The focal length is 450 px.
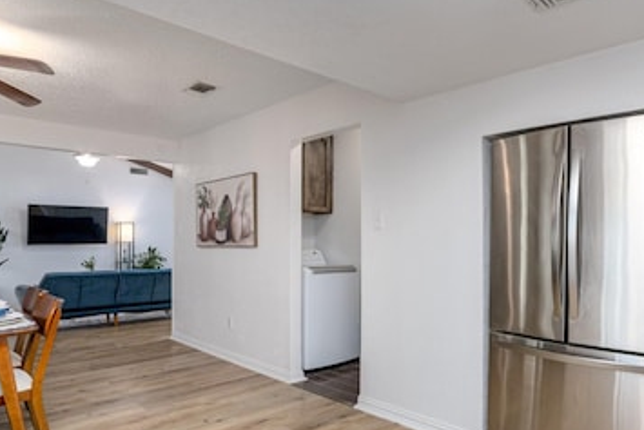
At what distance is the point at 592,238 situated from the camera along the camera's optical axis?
2.04 meters

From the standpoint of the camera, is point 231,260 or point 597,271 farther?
point 231,260

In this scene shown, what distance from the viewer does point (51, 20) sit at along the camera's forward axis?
2.79m

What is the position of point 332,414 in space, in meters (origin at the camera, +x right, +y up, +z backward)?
(0.09, -1.42, -3.14)

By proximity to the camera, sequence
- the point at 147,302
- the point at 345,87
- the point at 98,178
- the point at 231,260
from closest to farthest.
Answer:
1. the point at 345,87
2. the point at 231,260
3. the point at 147,302
4. the point at 98,178

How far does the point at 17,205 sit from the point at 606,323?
8942 millimetres

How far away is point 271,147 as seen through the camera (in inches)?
170

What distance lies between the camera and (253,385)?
388 centimetres

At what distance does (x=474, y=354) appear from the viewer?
2.57 metres

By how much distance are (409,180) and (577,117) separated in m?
1.13

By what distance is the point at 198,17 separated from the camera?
6.74 feet

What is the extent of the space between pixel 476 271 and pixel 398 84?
1.21 meters

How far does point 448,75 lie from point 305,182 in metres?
2.54

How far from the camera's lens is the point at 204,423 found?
3.07 metres

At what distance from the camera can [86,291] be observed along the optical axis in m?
6.67

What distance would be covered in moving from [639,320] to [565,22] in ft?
4.47

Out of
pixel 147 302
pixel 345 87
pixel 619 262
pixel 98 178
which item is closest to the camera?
pixel 619 262

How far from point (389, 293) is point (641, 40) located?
80.2 inches

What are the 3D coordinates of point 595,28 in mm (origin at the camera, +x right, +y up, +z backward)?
(1226, 828, -1946)

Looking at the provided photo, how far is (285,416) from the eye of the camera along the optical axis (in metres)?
3.14

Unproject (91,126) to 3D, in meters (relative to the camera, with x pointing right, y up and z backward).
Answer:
(-2.40, 0.92, -5.25)

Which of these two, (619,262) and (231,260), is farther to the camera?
(231,260)

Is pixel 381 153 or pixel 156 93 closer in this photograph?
pixel 381 153
